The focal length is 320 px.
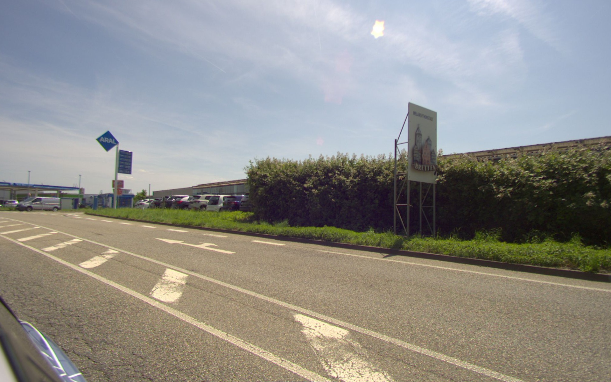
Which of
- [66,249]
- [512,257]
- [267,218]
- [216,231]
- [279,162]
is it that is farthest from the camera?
[279,162]

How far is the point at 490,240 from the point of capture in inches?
362

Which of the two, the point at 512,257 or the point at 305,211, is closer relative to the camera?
the point at 512,257

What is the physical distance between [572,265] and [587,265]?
21cm

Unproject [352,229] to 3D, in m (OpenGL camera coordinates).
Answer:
(1.90, -1.44, -11.74)

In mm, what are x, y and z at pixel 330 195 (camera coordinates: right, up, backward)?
(1206, -206, -12818)

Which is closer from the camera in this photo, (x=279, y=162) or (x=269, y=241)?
(x=269, y=241)

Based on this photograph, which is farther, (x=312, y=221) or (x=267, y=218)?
(x=267, y=218)

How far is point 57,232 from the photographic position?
14.7 m

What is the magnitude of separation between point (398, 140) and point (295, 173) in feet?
18.5

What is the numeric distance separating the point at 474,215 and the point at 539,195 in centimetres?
270

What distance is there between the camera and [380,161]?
12.2 meters

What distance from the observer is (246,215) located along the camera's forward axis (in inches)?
710

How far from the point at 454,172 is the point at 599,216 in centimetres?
358

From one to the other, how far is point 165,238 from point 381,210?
27.6 feet

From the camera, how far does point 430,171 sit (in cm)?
992

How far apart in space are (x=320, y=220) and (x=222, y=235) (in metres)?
4.11

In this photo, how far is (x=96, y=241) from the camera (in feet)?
37.5

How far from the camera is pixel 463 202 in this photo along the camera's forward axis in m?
10.2

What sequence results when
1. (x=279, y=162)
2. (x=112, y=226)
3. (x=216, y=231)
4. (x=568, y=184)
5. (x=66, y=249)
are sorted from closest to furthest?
(x=568, y=184) < (x=66, y=249) < (x=216, y=231) < (x=279, y=162) < (x=112, y=226)

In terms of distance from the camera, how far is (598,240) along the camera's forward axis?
7.85 m

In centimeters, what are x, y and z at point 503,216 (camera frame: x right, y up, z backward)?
(609, -78, -955)

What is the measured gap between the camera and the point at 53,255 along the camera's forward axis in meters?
8.57
